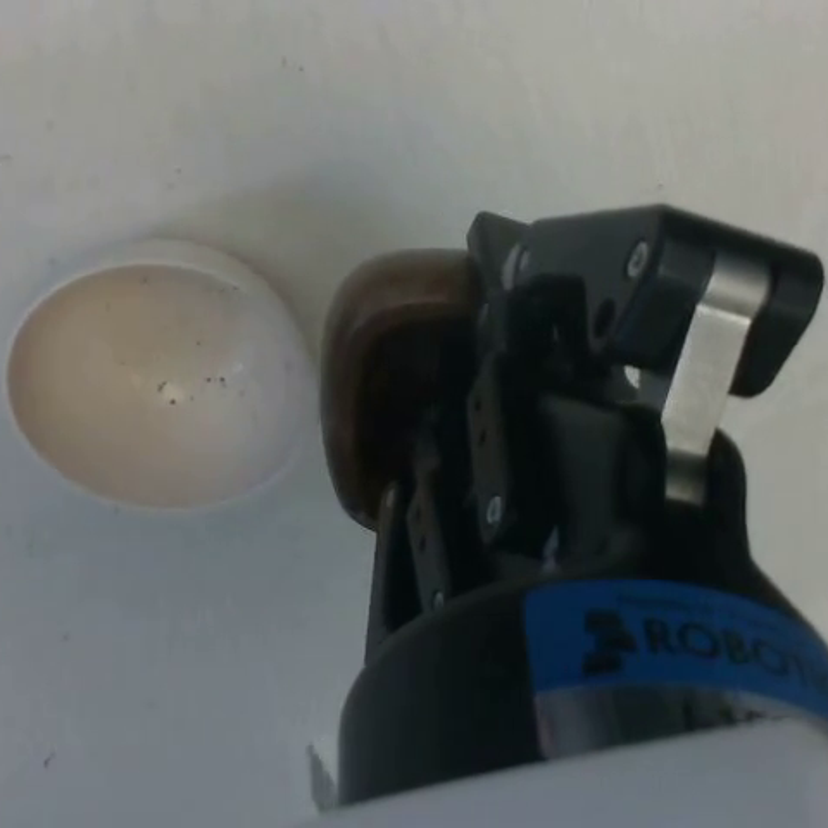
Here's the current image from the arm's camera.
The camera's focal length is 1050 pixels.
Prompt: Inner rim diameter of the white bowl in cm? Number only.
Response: 11.2

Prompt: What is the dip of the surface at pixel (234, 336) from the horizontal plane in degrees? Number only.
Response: 12

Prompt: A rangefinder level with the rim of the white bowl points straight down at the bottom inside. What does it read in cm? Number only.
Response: 5.2

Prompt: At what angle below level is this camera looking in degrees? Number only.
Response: 53

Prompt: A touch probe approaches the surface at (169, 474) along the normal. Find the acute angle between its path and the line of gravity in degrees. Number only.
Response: 82

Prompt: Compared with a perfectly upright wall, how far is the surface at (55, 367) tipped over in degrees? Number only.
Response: 20

